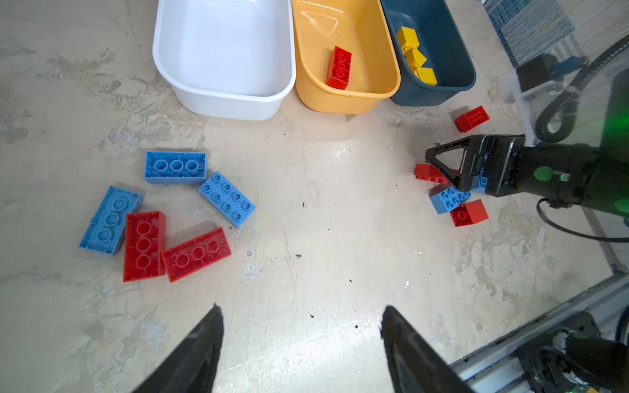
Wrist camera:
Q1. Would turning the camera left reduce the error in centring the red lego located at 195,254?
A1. yes

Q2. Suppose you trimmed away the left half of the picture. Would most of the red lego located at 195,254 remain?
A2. no

